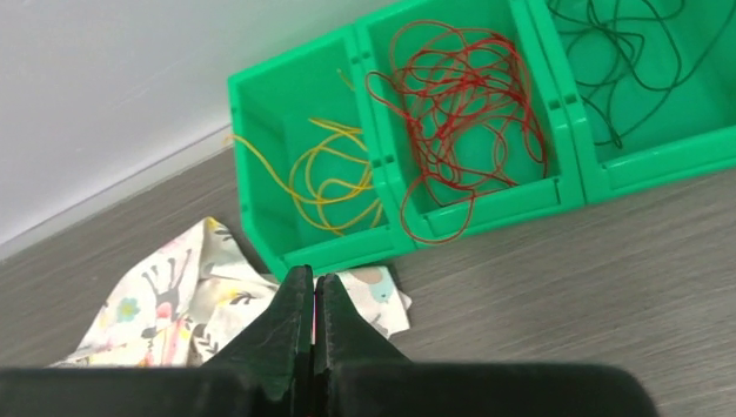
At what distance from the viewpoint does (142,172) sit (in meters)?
0.56

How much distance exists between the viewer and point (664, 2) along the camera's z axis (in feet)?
1.26

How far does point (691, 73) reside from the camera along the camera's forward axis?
1.241 ft

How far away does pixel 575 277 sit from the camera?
38.1 cm

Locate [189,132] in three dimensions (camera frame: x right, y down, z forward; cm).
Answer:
(-19.1, -8.2, 53.0)

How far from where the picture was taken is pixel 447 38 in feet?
1.38

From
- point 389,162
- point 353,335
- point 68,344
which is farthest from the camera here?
point 68,344

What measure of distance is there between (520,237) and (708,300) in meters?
0.12

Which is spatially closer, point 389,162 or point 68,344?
point 389,162

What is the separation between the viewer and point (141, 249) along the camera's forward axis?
0.53m

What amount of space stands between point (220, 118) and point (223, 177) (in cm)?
6.5

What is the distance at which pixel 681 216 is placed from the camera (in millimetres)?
369

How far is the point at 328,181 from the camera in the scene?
43.6 centimetres

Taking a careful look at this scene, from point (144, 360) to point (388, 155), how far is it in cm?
30.5

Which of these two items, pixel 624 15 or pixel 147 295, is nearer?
pixel 624 15

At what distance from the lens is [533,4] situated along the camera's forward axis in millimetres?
359

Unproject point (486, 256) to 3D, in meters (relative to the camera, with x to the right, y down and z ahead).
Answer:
(0.091, 0.038, 0.405)

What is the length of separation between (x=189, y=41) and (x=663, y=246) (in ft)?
1.30

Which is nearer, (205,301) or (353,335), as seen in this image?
(353,335)

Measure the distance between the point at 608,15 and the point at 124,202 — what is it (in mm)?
500

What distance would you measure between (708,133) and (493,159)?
14.0 centimetres

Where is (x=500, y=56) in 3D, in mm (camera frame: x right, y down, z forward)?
(107, -124, 429)

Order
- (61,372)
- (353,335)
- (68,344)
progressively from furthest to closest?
(68,344)
(353,335)
(61,372)
